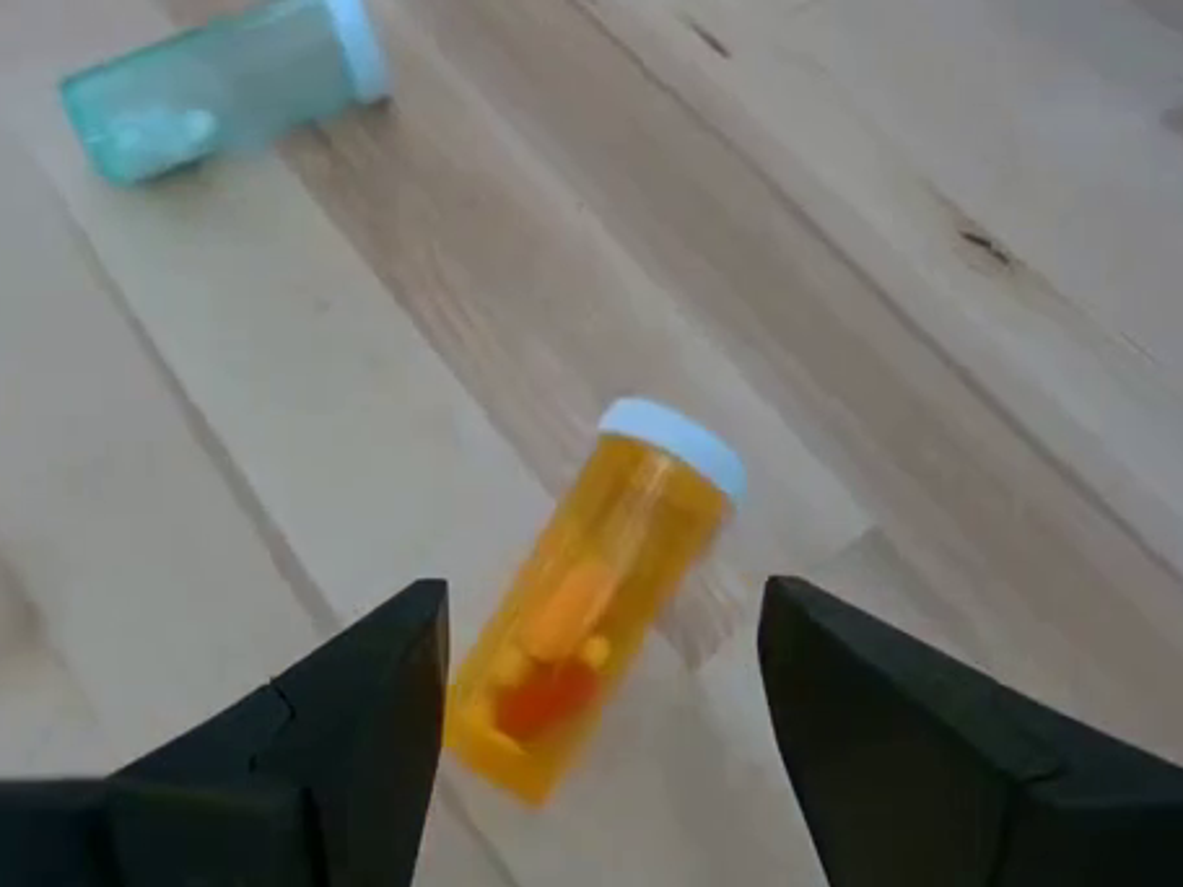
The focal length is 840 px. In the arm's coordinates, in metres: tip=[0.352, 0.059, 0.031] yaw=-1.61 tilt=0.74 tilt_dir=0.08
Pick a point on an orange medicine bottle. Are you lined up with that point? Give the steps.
Orange medicine bottle: at (649, 504)
Going straight down, the gripper lands at: (612, 641)
Error right in the picture ~ 0.006 m
Error up in the picture ~ 0.020 m
Picture right, in the arm's axes = (cos(yaw), sin(yaw)) = (cos(-1.61), sin(-1.61)) = (-0.039, -0.999)
Picture up, in the arm's axes = (-sin(yaw), cos(yaw)) = (0.999, -0.039)
Move = error right * picture right + error up * picture up = 0.006 * (-0.039, -0.999) + 0.020 * (0.999, -0.039) = (0.020, -0.007) m
Goal = tip + move = (0.352, 0.059) + (0.020, -0.007) = (0.372, 0.052) m
Length of the move = sqrt(0.020**2 + (-0.007)**2) = 0.021 m
Lined up (within 0.02 m)? 0.021 >= 0.02, so no
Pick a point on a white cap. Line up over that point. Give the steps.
White cap: at (636, 418)
Going straight down, the gripper lands at: (612, 641)
Error right in the picture ~ 0.005 m
Error up in the picture ~ 0.034 m
Picture right, in the arm's axes = (cos(yaw), sin(yaw)) = (cos(-1.61), sin(-1.61)) = (-0.039, -0.999)
Picture up, in the arm's axes = (-sin(yaw), cos(yaw)) = (0.999, -0.039)
Move = error right * picture right + error up * picture up = 0.005 * (-0.039, -0.999) + 0.034 * (0.999, -0.039) = (0.034, -0.006) m
Goal = tip + move = (0.352, 0.059) + (0.034, -0.006) = (0.386, 0.053) m
Length of the move = sqrt(0.034**2 + (-0.006)**2) = 0.035 m
Already lined up (within 0.02 m)? 0.035 >= 0.02, so no
